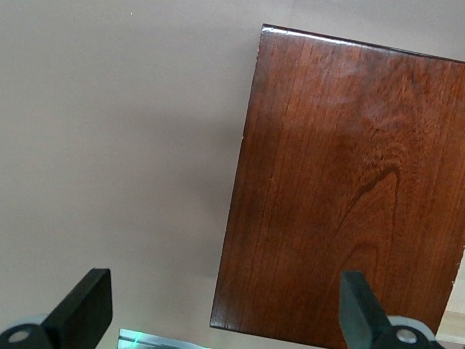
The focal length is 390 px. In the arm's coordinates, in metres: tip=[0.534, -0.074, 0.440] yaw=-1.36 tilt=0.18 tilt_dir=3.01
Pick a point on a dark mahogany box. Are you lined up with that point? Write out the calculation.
Dark mahogany box: at (367, 189)
Spot straight below the gripper: (253, 135)
Gap right in the image ≈ 0.116 m
Gap up in the image ≈ -0.059 m
Image right, in the arm's axes = (cos(yaw), sin(yaw)) = (cos(-1.36), sin(-1.36)) = (0.209, -0.978)
Image up, in the arm's axes = (-sin(yaw), cos(yaw)) = (0.978, 0.209)
Move = gap right * image right + gap up * image up = 0.116 * (0.209, -0.978) + (-0.059) * (0.978, 0.209) = (-0.033, -0.126) m
Target = tip + move = (0.534, -0.074) + (-0.033, -0.126) = (0.501, -0.200) m
Distance to move = sqrt((-0.033)^2 + (-0.126)^2) = 0.130 m
Lined up (within 0.02 m)? 0.130 >= 0.02, so no
